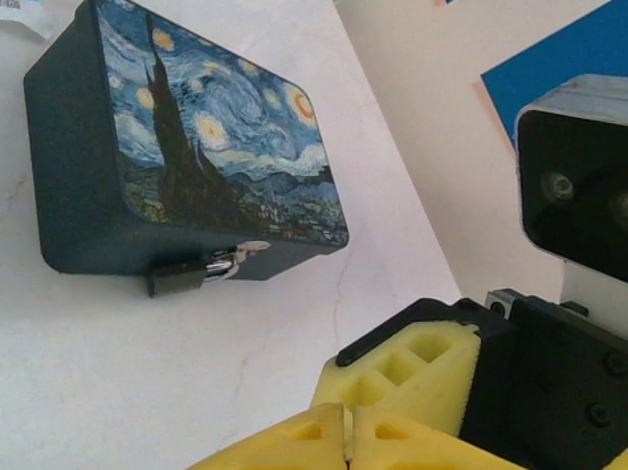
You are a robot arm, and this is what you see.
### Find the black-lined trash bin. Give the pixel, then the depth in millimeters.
I don't see a black-lined trash bin.

### The painted tin at (x=203, y=135) — depth? Reply in plain English.
Somewhere near 279 mm.

### Give the pixel coordinates of a padlock.
(x=195, y=274)

